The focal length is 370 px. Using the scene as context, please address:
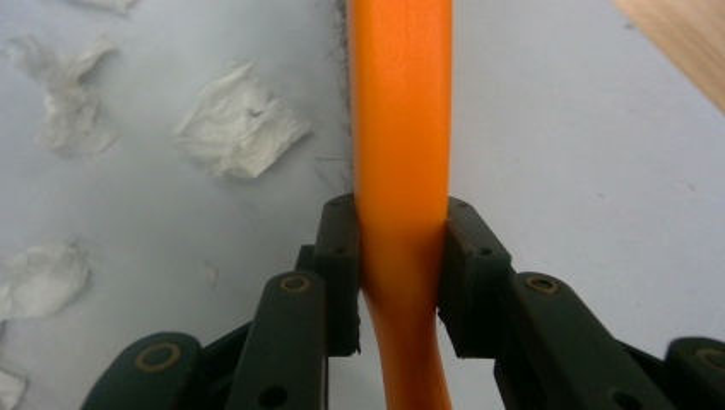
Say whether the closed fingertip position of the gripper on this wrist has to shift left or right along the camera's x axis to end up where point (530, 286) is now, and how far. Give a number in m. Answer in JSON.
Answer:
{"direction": "right", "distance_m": 0.023}

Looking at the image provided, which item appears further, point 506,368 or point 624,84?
point 624,84

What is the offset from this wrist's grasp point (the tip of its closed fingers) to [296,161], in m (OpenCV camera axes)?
(-0.036, -0.025, 0.043)

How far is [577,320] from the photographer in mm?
61

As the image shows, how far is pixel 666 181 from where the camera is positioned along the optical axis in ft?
0.570

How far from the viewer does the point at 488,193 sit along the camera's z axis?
0.164m

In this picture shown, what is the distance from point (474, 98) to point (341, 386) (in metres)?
0.138

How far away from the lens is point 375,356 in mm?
159

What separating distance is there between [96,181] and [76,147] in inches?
0.61

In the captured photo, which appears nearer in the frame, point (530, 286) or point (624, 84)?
point (530, 286)

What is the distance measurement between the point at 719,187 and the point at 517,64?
0.116 m

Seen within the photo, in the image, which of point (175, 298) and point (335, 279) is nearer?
point (335, 279)

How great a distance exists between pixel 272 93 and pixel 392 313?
0.104 meters

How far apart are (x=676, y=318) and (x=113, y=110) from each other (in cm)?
26.5

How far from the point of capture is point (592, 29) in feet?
0.557

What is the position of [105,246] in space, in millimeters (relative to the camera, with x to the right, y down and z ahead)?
(-103, 17, 148)

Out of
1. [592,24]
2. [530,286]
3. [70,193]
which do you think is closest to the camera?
[530,286]

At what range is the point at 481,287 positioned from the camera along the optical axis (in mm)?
76

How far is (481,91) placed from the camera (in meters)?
0.164

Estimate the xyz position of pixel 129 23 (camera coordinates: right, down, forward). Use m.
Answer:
(-0.094, -0.073, 0.149)

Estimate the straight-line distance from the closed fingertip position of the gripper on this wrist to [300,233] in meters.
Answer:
0.056

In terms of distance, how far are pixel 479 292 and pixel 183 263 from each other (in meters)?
0.122

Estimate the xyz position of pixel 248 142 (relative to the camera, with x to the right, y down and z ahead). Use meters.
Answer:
(-0.043, -0.024, 0.142)

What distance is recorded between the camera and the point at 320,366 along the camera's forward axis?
52mm

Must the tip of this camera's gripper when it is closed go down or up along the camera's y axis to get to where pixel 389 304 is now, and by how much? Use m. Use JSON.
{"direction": "down", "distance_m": 0.018}

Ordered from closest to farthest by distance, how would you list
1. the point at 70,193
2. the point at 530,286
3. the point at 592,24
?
the point at 530,286, the point at 70,193, the point at 592,24

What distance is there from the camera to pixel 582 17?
0.556 feet
